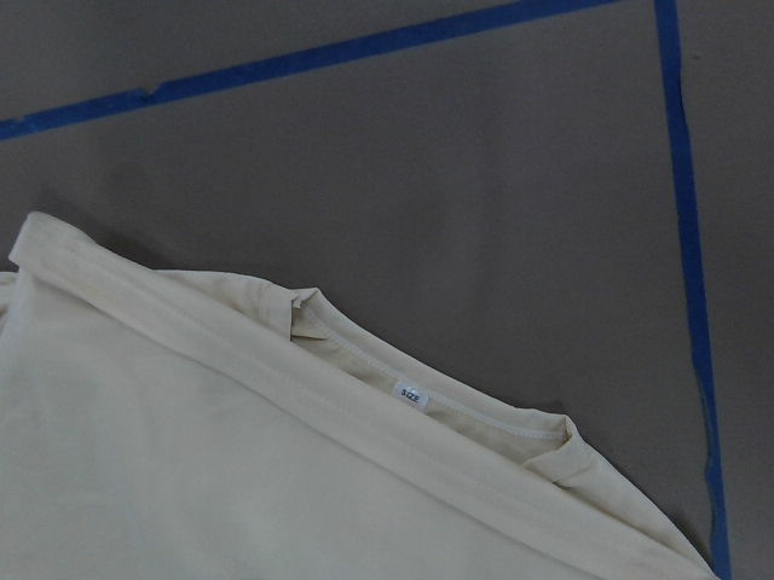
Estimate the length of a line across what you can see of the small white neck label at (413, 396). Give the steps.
Real size ≈ 2.0 cm
Edges: (395, 386), (426, 404)
Size in the image = √((426 − 395)² + (404 − 386)²) = 36 px
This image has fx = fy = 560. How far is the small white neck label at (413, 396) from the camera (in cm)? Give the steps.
Distance from the camera = focal length × real size ÷ size in the image = 560 × 2.0 ÷ 36 = 31.1 cm
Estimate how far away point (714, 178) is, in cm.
28.1
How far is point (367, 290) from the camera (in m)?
0.303
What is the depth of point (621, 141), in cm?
28.2
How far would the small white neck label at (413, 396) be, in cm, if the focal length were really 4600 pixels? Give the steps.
Distance from the camera = focal length × real size ÷ size in the image = 4600 × 2.0 ÷ 36 = 255.6 cm
